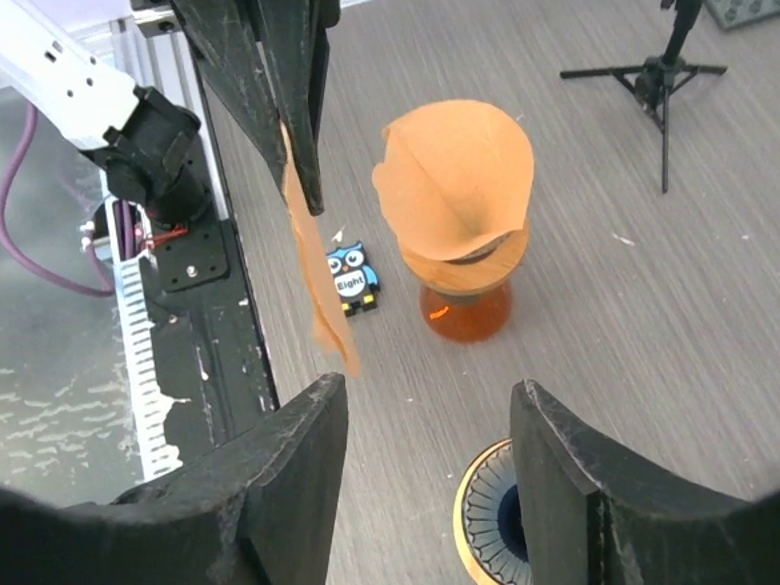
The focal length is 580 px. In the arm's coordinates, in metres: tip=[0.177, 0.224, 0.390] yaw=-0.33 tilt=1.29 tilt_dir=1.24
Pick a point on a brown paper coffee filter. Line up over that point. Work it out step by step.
Brown paper coffee filter: at (452, 176)
Spot straight below the gripper: (444, 519)
Offset right in the image ≈ 0.009 m
Offset up in the image ≈ 0.217 m
Image right, in the arm's axes = (cos(yaw), sin(yaw)) = (cos(-0.33), sin(-0.33)) = (0.946, -0.324)
Image up, in the arm's axes = (-sin(yaw), cos(yaw)) = (0.324, 0.946)
Move = offset right × image right + offset up × image up = 0.009 × (0.946, -0.324) + 0.217 × (0.324, 0.946) = (0.079, 0.202) m
Goal = tip + move = (0.177, 0.224) + (0.079, 0.202) = (0.256, 0.426) m
Length of the move = √(0.079² + 0.202²) = 0.217 m
Lined up before the move (within 0.02 m)? 0.217 ≥ 0.02, so no
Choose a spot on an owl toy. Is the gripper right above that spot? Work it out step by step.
Owl toy: at (354, 276)
Spot straight below the gripper: (444, 519)
Offset right in the image ≈ -0.087 m
Offset up in the image ≈ 0.225 m
Image right, in the arm's axes = (cos(yaw), sin(yaw)) = (cos(-0.33), sin(-0.33)) = (0.946, -0.324)
Image up, in the arm's axes = (-sin(yaw), cos(yaw)) = (0.324, 0.946)
Move = offset right × image right + offset up × image up = -0.087 × (0.946, -0.324) + 0.225 × (0.324, 0.946) = (-0.009, 0.241) m
Goal = tip + move = (0.177, 0.224) + (-0.009, 0.241) = (0.168, 0.465) m
Length of the move = √((-0.009)² + 0.241²) = 0.241 m
Lined up (within 0.02 m)? 0.241 ≥ 0.02, so no
